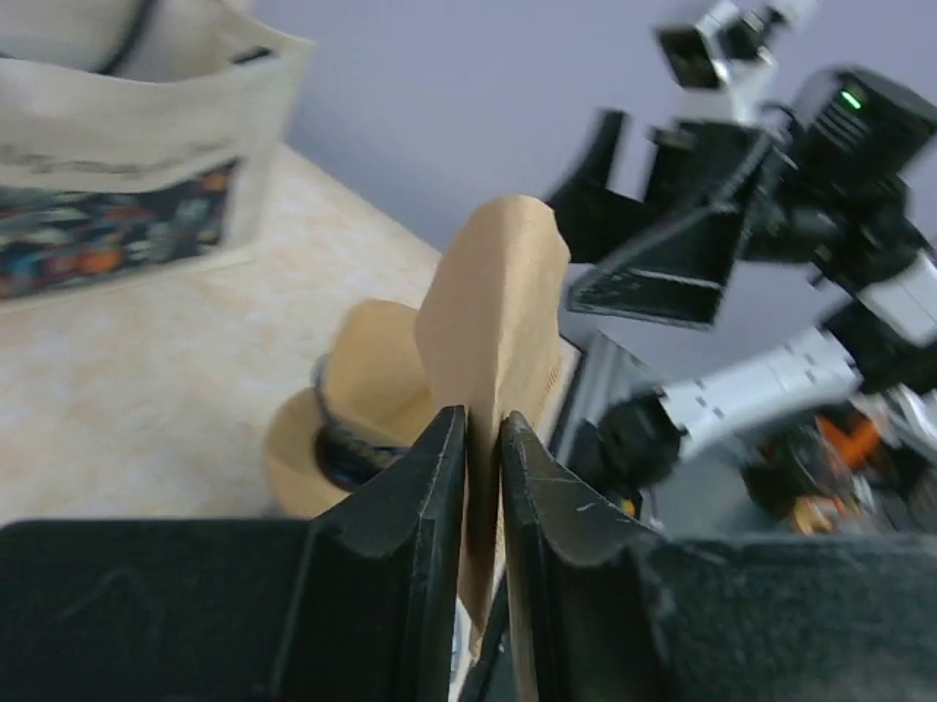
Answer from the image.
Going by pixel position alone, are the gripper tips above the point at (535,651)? Yes
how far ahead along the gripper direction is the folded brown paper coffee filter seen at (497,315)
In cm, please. Roughly 1.7 cm
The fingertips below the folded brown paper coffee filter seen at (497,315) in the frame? Yes
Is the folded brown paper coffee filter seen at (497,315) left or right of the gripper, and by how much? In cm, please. Right 0.4 cm
